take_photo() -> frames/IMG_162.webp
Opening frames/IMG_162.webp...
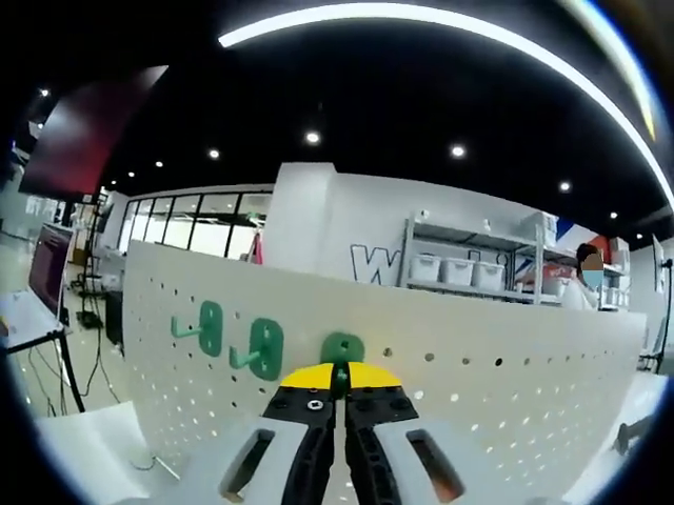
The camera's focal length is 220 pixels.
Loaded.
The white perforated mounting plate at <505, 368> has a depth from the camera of 10 cm.
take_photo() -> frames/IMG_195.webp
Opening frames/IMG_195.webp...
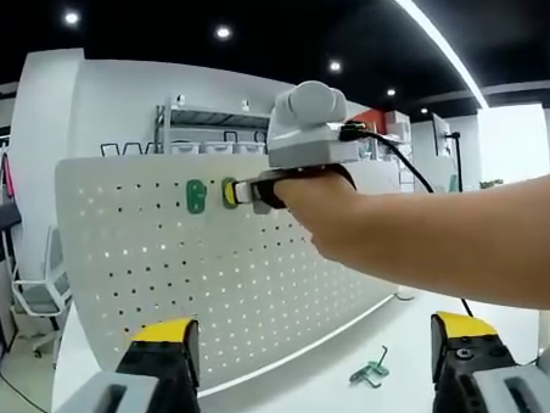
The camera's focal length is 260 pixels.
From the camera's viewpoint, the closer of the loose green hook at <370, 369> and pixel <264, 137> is the loose green hook at <370, 369>.
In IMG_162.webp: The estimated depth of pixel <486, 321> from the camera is 11 cm.
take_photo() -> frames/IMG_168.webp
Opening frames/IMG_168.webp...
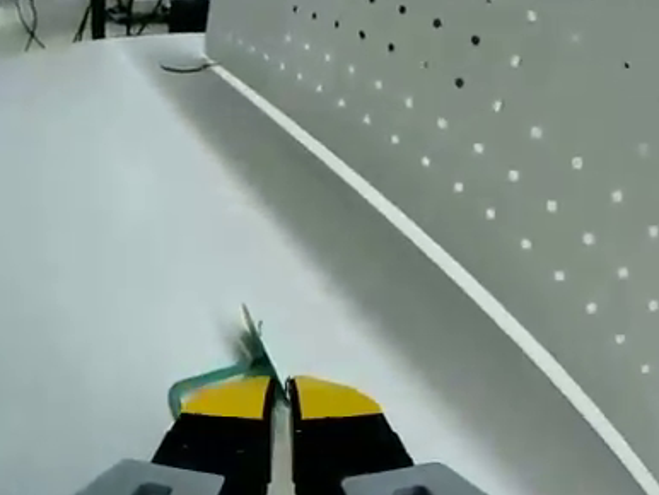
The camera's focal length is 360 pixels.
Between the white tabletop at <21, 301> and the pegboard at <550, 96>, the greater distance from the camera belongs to the pegboard.
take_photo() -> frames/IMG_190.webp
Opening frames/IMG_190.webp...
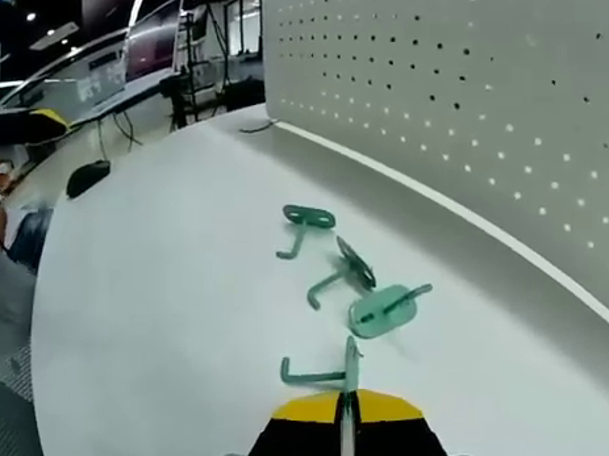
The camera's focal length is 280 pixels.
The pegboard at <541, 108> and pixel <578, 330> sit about 17 cm from each other.
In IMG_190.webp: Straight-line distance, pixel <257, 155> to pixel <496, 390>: 36 cm.
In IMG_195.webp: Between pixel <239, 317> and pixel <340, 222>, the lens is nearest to pixel <340, 222>.
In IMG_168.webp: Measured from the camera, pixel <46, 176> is 18 cm away.
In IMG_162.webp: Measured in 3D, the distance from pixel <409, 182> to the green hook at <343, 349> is 283 cm.
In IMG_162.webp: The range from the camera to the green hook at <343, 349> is 13 cm.
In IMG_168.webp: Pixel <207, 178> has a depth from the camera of 22 cm.
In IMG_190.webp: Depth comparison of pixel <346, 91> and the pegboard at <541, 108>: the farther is pixel <346, 91>.
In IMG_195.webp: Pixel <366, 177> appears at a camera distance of 54 cm.
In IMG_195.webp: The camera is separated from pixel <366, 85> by 406 cm.
